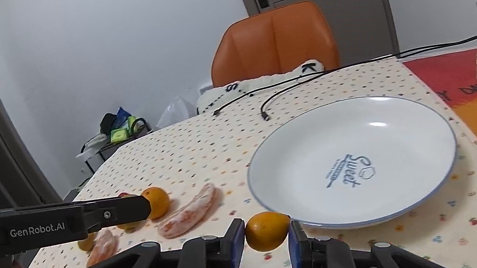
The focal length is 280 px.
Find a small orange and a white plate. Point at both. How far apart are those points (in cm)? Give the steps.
Small orange: at (267, 231), depth ≈ 13.1 cm
White plate: at (443, 182), depth ≈ 17.5 cm
Gap in the image plane ≈ 13.0 cm
Depth gap = 17.5 − 13.1 = 4.4 cm
Straight-line distance = √(gap in the image plane² + depth gap²) = √(13.0² + 4.4²) = 13.7 cm
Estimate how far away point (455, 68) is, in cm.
40.1
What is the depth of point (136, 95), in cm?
185.8
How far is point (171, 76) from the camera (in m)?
1.782
